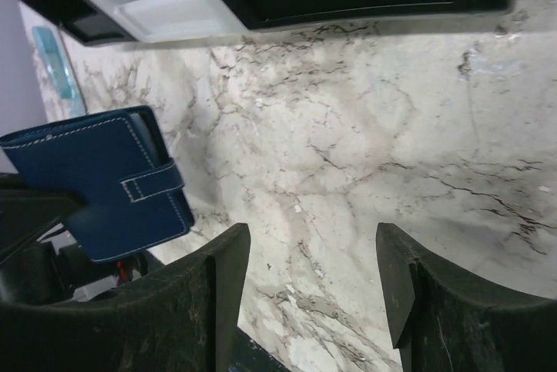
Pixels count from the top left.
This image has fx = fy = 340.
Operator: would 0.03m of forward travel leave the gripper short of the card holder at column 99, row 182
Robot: yep
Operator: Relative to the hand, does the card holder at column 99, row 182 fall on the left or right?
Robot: left
